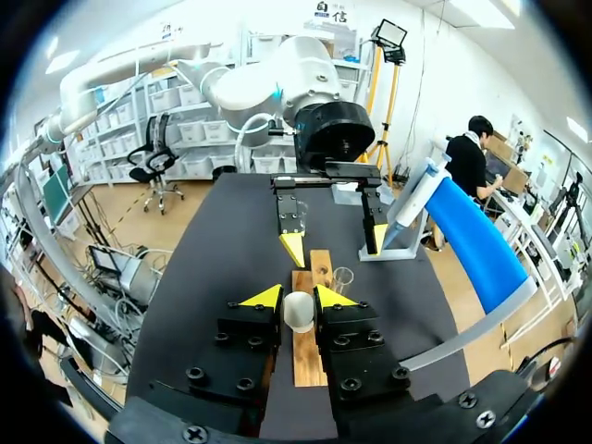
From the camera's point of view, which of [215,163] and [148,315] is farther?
[215,163]

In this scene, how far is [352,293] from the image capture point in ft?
1.24

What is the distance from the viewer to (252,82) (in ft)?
0.83

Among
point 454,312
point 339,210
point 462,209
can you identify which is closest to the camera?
point 462,209

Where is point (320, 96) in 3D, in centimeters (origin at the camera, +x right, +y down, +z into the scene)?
(2.6, -15.1, 21.3)

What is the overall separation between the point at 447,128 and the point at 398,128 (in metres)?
0.87

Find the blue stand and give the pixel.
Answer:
(474, 242)

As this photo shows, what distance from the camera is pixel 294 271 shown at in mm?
405

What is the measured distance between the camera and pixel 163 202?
182.1 cm

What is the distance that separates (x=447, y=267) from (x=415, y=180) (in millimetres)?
1599

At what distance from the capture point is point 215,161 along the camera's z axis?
6.353 feet

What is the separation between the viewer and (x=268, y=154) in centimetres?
205.1

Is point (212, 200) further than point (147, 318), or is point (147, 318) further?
point (212, 200)

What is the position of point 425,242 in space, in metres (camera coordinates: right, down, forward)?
(1.212, 0.257, 1.584)

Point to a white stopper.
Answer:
(298,311)

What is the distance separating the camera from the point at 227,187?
26.68 inches

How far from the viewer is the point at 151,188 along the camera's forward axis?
2037 millimetres

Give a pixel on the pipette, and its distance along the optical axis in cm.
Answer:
(415, 198), 27.7 cm

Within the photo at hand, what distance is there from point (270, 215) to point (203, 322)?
1.147 ft

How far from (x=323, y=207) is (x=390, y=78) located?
2.16 meters
